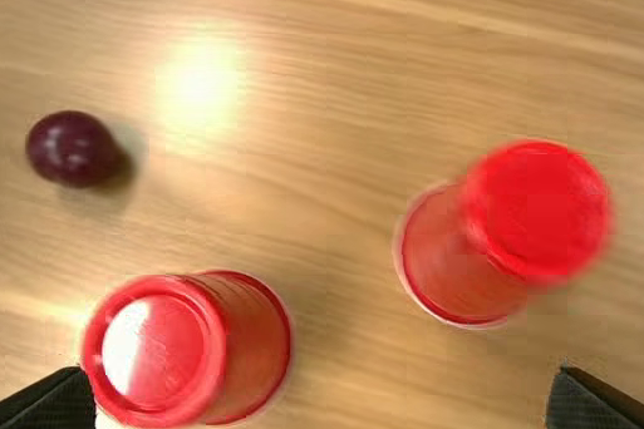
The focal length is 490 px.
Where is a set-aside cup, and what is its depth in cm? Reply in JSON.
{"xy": [182, 346], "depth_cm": 19.8}
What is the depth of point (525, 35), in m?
0.352
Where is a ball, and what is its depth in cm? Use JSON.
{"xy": [73, 147], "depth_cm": 30.1}
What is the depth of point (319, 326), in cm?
31.1
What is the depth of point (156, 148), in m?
0.344
